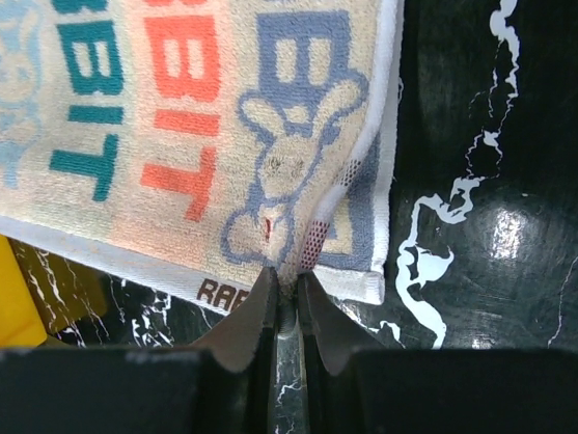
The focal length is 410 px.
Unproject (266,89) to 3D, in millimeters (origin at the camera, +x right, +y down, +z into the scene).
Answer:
(-9, -52, 166)

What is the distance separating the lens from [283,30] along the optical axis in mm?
155

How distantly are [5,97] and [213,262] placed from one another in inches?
6.59

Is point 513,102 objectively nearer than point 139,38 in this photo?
Yes

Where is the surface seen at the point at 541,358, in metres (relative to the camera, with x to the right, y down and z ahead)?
(0.021, 0.012, 0.033)

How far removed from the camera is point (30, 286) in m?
0.407

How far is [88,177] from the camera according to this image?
210mm

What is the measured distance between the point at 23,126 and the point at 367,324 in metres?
0.221

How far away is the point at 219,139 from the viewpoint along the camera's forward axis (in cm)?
18.3

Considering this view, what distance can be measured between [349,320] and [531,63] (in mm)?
102

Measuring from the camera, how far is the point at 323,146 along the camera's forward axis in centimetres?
16.2

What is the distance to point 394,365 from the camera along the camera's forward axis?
0.033 m

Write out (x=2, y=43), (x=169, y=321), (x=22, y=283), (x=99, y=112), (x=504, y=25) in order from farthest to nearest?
(x=22, y=283), (x=169, y=321), (x=2, y=43), (x=99, y=112), (x=504, y=25)

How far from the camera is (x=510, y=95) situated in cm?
13.5

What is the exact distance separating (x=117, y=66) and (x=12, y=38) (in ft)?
0.265

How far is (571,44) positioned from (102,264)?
213 millimetres

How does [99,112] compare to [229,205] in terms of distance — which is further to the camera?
[99,112]

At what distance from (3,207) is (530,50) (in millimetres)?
267

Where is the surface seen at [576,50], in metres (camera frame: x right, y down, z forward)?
(0.087, -0.050, 0.121)

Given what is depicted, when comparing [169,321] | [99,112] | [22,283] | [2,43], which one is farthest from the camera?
[22,283]

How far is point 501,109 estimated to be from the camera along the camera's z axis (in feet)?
0.452

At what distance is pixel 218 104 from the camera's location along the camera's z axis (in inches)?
7.05

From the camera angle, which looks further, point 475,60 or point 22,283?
point 22,283
